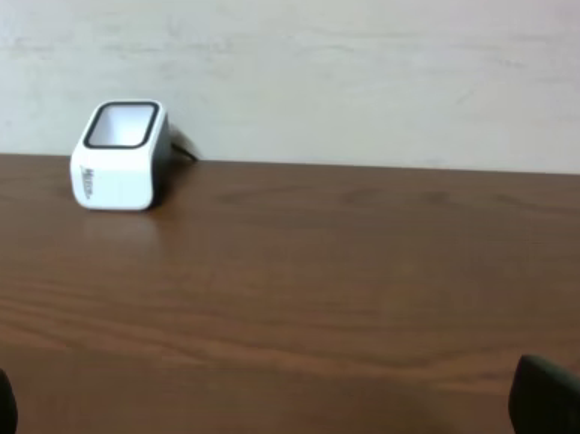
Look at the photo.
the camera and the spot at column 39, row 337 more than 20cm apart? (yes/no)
Yes.
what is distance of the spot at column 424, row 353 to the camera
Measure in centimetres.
33.0cm.
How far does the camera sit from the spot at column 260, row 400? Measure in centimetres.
29.4cm.
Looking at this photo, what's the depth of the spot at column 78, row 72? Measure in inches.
23.0in.
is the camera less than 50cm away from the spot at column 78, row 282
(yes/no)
Yes.
